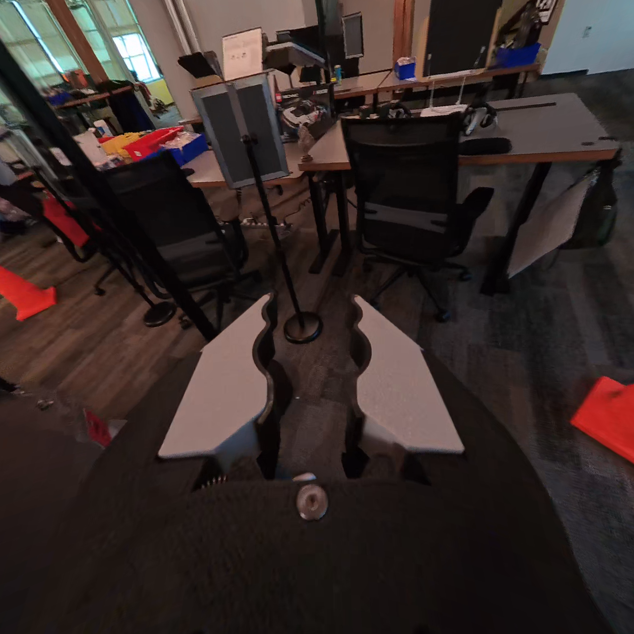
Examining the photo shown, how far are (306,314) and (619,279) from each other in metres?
1.798

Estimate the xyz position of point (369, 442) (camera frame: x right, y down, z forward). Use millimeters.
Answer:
(14, 34, 71)

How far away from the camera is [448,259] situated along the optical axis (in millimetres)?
1845

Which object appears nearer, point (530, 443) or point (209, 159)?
point (530, 443)

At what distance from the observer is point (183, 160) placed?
6.217 feet

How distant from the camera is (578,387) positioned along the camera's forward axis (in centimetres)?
117.1

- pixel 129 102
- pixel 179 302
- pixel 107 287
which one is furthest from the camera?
pixel 129 102

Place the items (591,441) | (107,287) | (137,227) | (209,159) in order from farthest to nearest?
(107,287)
(209,159)
(591,441)
(137,227)

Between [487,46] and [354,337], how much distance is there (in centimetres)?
189.7

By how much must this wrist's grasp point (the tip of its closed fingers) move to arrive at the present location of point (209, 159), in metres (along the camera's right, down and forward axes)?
(-0.753, -1.098, 1.721)

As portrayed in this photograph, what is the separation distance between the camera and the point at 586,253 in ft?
5.465

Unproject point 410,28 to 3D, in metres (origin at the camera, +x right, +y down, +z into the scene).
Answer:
(0.990, -3.052, 2.814)

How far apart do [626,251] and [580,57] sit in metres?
4.357

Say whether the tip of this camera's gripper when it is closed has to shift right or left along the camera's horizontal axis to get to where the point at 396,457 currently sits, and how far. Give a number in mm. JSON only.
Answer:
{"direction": "right", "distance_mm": 21}

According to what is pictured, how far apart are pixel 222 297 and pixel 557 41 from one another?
5.842 metres

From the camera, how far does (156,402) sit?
0.245 ft

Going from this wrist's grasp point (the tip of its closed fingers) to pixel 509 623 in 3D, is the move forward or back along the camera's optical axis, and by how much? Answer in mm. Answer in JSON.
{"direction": "back", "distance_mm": 116}

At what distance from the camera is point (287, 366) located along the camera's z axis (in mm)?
1495

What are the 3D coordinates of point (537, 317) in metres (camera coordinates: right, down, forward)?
(1.192, 0.001, 1.437)

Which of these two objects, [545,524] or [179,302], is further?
[179,302]

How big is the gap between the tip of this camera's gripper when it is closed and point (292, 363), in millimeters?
1383

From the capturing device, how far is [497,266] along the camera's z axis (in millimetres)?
1660

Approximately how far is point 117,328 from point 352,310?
2.369 metres

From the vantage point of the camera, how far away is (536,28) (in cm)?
194.3

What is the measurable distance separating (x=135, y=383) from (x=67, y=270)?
2010 millimetres

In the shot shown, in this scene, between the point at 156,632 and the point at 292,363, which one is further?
the point at 292,363

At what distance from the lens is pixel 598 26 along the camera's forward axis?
354.1cm
